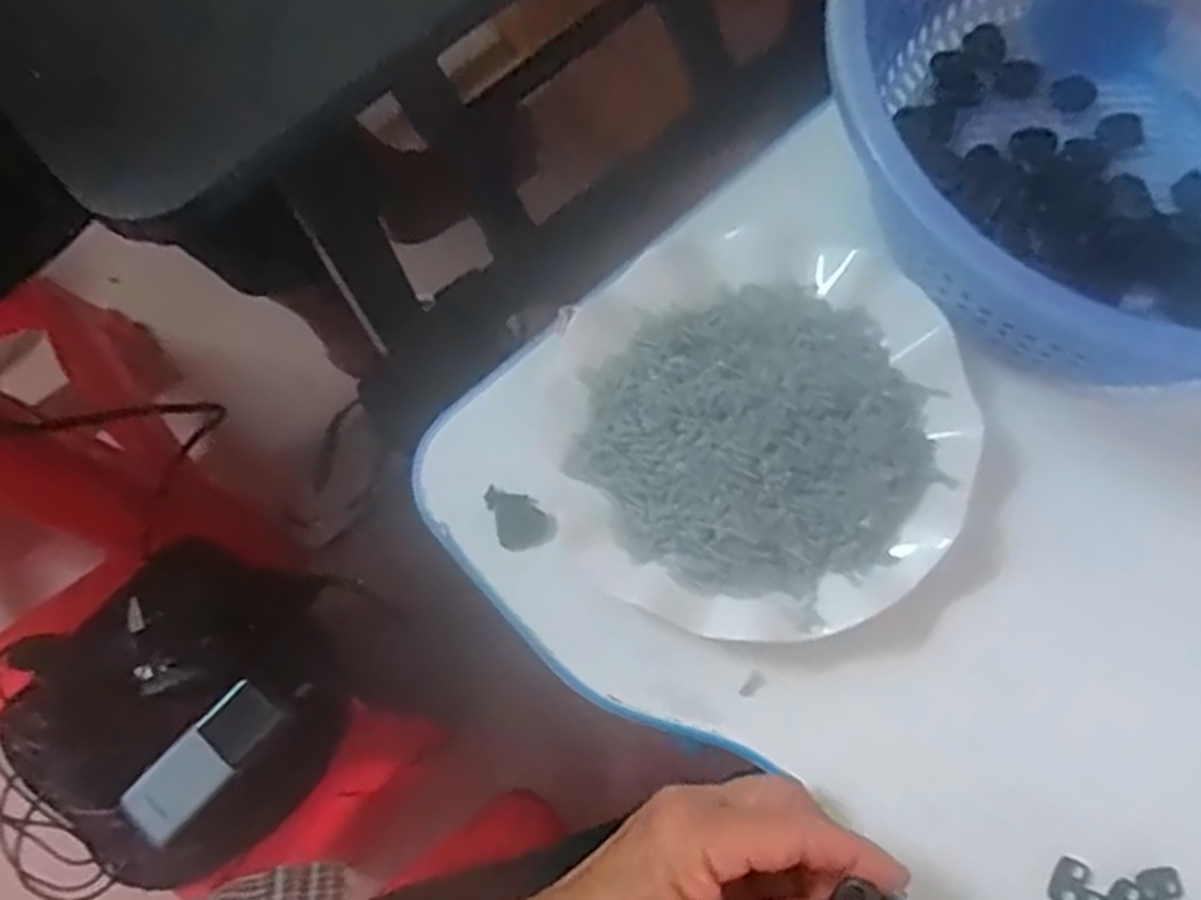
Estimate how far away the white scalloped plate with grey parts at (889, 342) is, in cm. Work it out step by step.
Endpoints: (554, 431), (982, 431)
Actual span ≈ 18.5 cm
Apparent span = 982 - 554 = 428 px
Focal length ≈ 920 px
Depth = focal length × actual span / apparent span = 920 × 18.5 / 428 = 39.8 cm
